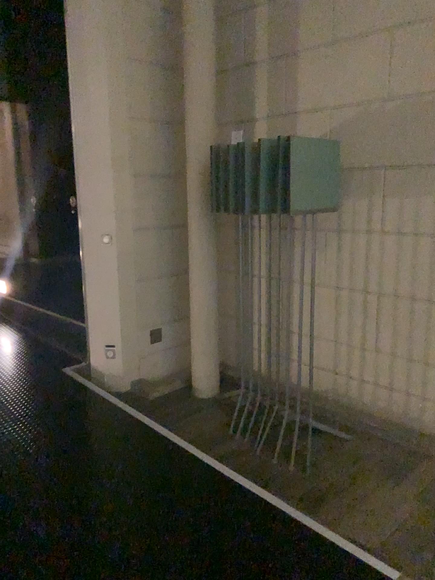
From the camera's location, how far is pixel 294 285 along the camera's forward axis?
3600mm

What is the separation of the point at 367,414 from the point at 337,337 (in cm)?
55

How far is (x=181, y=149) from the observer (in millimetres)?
3615

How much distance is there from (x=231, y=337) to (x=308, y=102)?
1.82 m

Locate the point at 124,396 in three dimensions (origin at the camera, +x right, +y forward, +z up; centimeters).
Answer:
(-68, 355, -83)

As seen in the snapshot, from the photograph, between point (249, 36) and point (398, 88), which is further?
point (249, 36)

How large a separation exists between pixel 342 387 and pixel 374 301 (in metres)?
0.71

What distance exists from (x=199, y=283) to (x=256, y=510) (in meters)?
1.68

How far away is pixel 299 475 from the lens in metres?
2.63

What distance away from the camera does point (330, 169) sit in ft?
9.12

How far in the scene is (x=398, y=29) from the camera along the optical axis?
9.22 feet

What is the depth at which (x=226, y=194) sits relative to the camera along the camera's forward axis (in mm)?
2920

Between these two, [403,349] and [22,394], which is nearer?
[403,349]

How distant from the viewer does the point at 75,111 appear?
11.5ft

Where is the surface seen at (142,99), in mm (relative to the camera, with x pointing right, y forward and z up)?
(-550, 3588, 1369)

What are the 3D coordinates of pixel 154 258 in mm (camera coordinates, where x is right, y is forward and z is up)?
(-501, 3859, 203)

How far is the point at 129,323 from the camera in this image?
12.3ft

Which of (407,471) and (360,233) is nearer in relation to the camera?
(407,471)

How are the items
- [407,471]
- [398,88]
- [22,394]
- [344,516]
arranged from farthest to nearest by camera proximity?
[22,394] → [398,88] → [407,471] → [344,516]

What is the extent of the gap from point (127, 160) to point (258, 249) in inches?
46.3

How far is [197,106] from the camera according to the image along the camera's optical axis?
3270 millimetres

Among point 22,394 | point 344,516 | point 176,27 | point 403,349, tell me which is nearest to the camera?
point 344,516

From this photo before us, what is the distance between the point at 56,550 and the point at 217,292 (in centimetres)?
225
